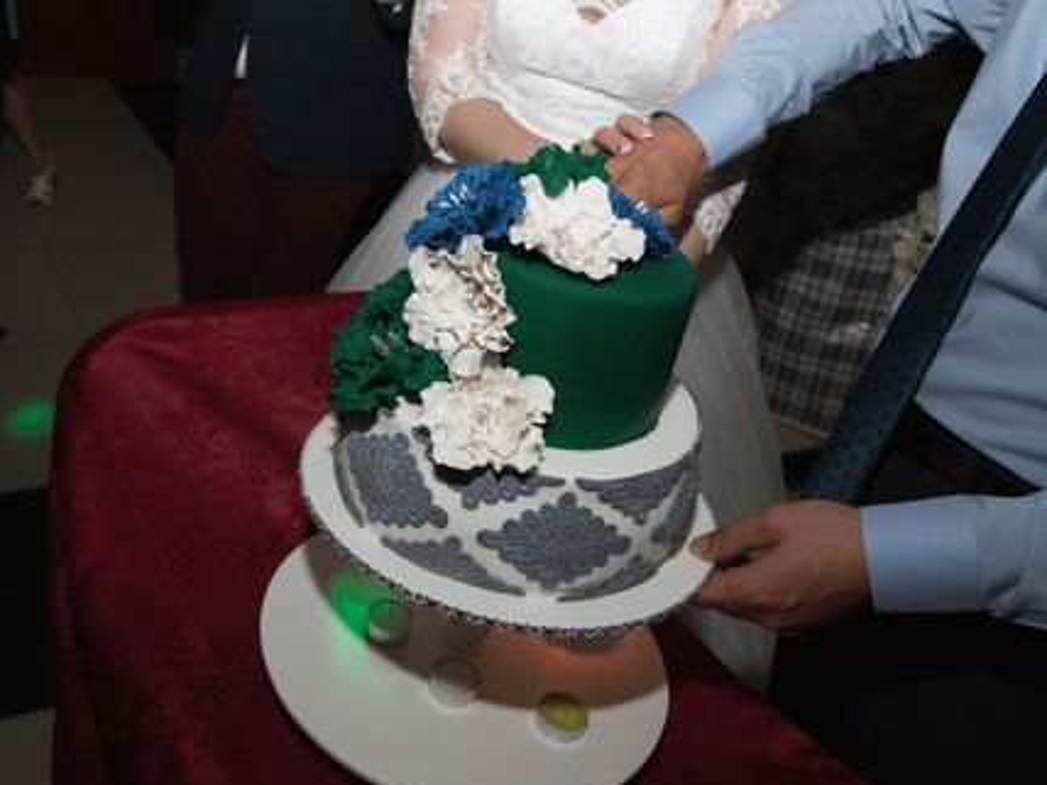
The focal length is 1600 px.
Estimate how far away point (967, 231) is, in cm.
137.1
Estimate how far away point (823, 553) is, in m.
1.300
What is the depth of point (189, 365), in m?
1.637
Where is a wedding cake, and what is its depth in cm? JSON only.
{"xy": [522, 387], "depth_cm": 114.0}
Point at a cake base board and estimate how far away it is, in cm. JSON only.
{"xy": [431, 732], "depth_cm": 125.6}
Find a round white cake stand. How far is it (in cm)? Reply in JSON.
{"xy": [478, 597], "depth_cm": 117.9}
